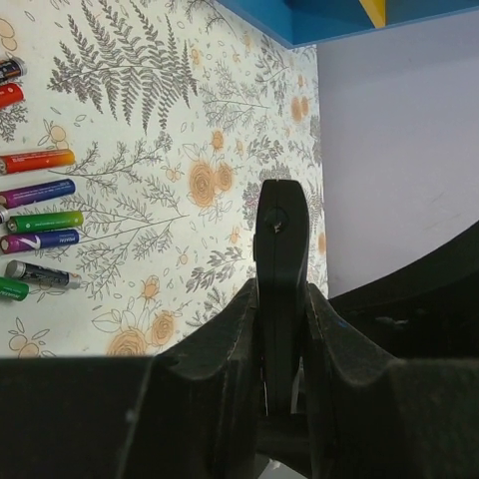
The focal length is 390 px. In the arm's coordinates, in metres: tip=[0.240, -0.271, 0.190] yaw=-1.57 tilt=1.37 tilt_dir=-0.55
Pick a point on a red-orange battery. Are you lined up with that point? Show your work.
Red-orange battery: pixel (51, 159)
Going straight down, the gripper lands at: (5, 286)
Error right in the picture ≈ 0.018 m
Error up in the picture ≈ 0.076 m
Picture right, in the arm's axes = (cos(yaw), sin(yaw)) = (cos(-1.57), sin(-1.57)) = (0.001, -1.000)
Picture up, in the arm's axes = (-sin(yaw), cos(yaw)) = (1.000, 0.001)
Move = error right × picture right + error up × picture up = 0.018 × (0.001, -1.000) + 0.076 × (1.000, 0.001) = (0.076, -0.018) m
Goal = tip + move = (0.240, -0.271) + (0.076, -0.018) = (0.316, -0.289) m
Length of the move = √(0.076² + (-0.018)²) = 0.078 m
Lined up (within 0.02 m)? 0.078 ≥ 0.02, so no
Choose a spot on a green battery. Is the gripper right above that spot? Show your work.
Green battery: pixel (27, 224)
Going straight down, the gripper lands at: (5, 286)
Error right in the picture ≈ 0.008 m
Error up in the picture ≈ 0.035 m
Picture right, in the arm's axes = (cos(yaw), sin(yaw)) = (cos(-1.57), sin(-1.57)) = (0.001, -1.000)
Picture up, in the arm's axes = (-sin(yaw), cos(yaw)) = (1.000, 0.001)
Move = error right × picture right + error up × picture up = 0.008 × (0.001, -1.000) + 0.035 × (1.000, 0.001) = (0.035, -0.008) m
Goal = tip + move = (0.240, -0.271) + (0.035, -0.008) = (0.275, -0.279) m
Length of the move = √(0.035² + (-0.008)²) = 0.036 m
Lined up (within 0.02 m)? 0.036 ≥ 0.02, so no
